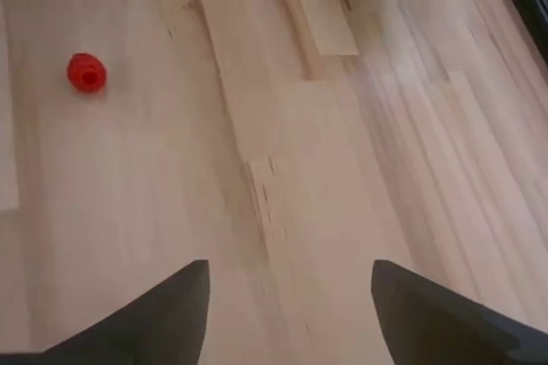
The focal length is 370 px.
**Distance, please: fingertips to the small red cherry located at (x=85, y=70). I need it in centimeters.**
Estimated at 20.1 cm.

